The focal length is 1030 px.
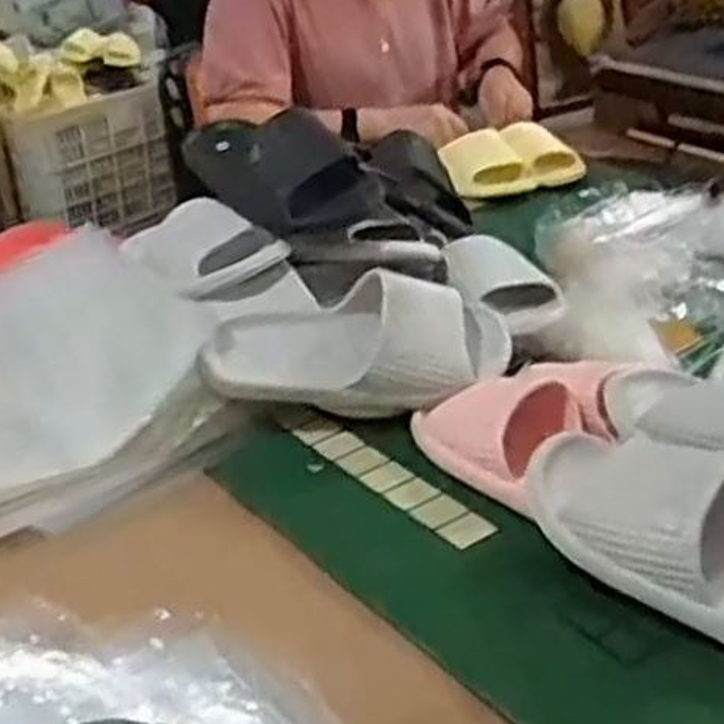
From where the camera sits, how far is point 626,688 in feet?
2.300

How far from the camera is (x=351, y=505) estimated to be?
825mm

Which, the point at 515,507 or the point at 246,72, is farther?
the point at 246,72

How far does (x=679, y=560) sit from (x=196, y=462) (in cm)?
41.2

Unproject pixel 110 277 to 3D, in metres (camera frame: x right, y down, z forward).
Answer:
(-0.270, -0.091, 1.103)

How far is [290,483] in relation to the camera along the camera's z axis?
858mm

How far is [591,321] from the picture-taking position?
113.4 cm

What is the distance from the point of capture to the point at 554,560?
0.730m

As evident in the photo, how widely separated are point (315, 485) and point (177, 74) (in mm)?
1348

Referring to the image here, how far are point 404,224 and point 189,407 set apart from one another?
0.302m

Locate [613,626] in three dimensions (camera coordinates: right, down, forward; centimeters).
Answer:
(17.0, 17.9, 70.4)

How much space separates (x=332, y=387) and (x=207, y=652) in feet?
0.956

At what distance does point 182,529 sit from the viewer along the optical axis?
2.754 feet

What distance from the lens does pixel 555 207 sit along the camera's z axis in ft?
4.740

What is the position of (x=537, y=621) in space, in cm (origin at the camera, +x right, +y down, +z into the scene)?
(12.4, 18.3, 73.3)

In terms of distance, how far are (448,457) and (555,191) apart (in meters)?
0.777

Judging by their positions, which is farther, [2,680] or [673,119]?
[673,119]

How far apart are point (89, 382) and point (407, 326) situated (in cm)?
29.4

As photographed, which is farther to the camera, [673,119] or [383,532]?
[673,119]

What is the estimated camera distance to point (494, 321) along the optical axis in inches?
38.34

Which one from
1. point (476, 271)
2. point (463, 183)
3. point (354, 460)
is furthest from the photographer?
point (463, 183)

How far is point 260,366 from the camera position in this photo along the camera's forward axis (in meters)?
0.910

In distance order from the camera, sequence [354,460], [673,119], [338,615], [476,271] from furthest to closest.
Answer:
[673,119] > [476,271] > [354,460] > [338,615]
